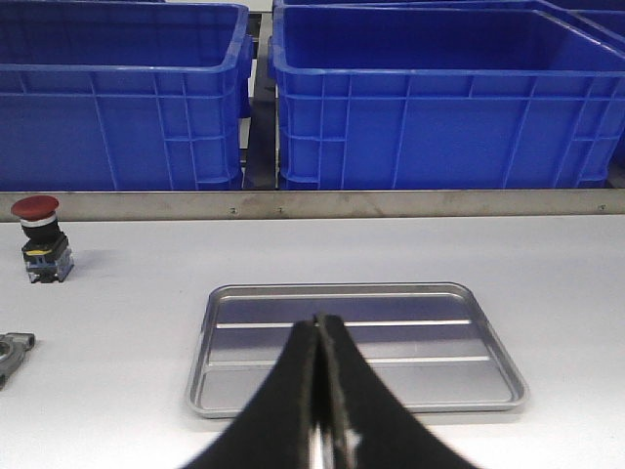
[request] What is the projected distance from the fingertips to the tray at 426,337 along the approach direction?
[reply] 24.0 centimeters
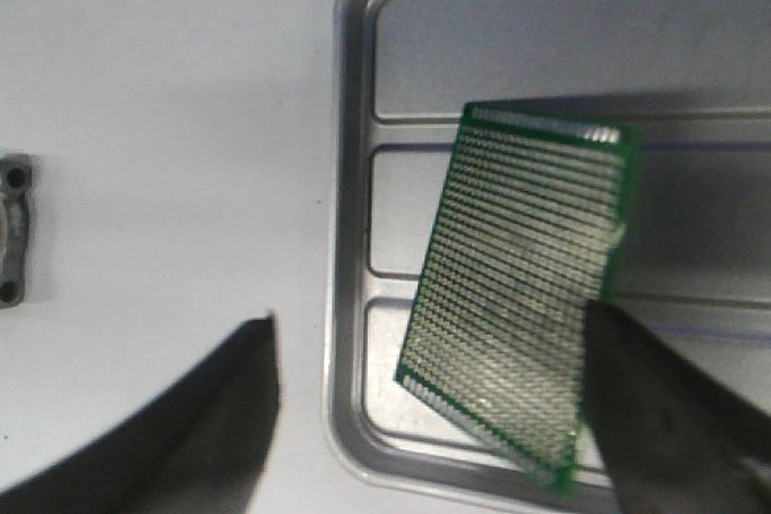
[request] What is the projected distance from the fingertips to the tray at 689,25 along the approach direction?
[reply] 6.9 centimeters
